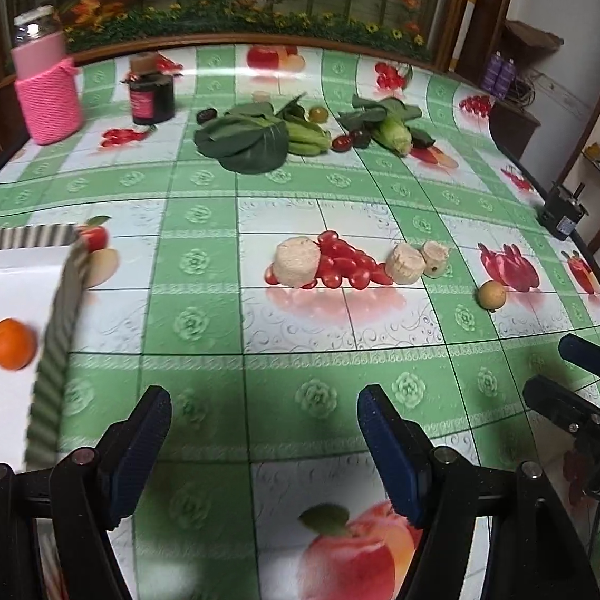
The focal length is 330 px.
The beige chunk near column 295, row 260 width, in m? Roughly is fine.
0.03 m

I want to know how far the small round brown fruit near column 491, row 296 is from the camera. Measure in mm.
204 mm

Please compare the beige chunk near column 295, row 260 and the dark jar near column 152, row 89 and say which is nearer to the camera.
The beige chunk

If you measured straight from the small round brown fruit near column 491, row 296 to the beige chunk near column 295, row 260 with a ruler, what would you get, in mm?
155 mm

